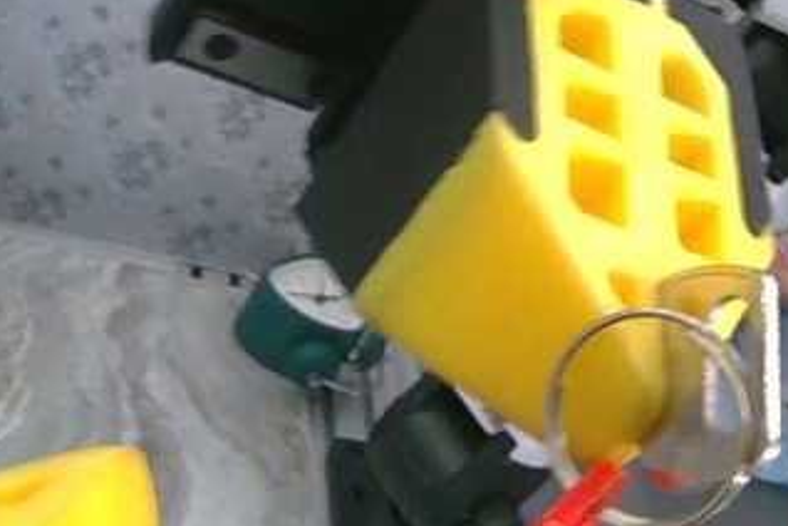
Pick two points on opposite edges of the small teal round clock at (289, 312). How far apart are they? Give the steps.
True size ≈ 8.4 cm
Opposite edges: (263, 276), (336, 376)
Size in pixels = √((336 - 263)² + (376 - 276)²) = 124 px
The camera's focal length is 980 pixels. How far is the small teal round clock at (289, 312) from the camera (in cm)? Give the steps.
Depth = focal length · true size / size in pixels = 980 · 8.4 / 124 = 66.4 cm
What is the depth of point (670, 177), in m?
0.13
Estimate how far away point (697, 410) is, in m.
0.10
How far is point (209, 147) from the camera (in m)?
0.75
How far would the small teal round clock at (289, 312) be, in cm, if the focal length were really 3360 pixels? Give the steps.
Depth = focal length · true size / size in pixels = 3360 · 8.4 / 124 = 227.6 cm
